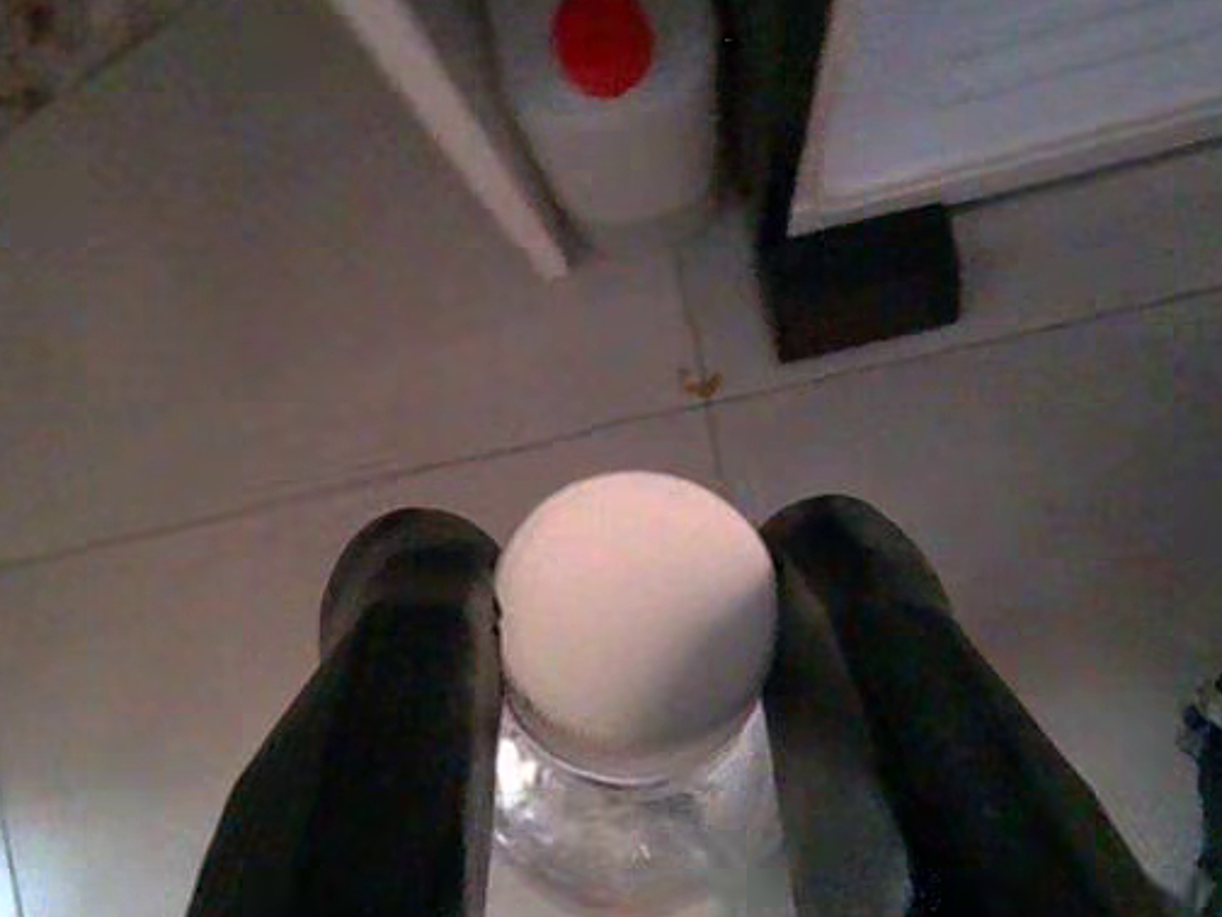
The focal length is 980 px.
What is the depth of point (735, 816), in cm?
10.8
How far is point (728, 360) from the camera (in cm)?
62.0
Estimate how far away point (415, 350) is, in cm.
66.0
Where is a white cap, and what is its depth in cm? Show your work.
Location: (636, 581)
Edge pixels: (636, 474), (636, 779)
Size in pixels = 779 - 474 = 305 px
True size: about 2.8 cm
Distance from the camera = focal length * true size / size in pixels = 980 * 2.8 / 305 = 9.0 cm
